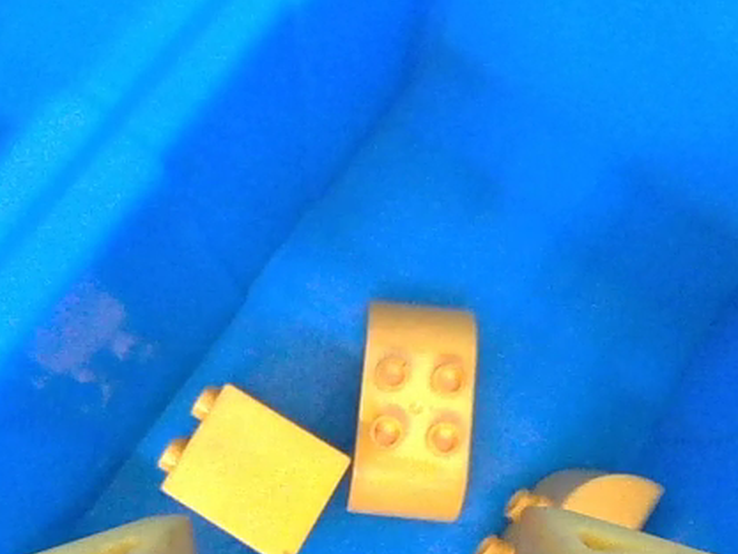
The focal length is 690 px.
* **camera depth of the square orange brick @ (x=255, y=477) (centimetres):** 17.5
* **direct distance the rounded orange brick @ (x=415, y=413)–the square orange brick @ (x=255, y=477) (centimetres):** 4.7
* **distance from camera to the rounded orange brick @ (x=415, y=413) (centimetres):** 19.2
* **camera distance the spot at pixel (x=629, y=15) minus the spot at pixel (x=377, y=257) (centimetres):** -3.8
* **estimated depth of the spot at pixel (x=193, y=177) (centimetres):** 13.0
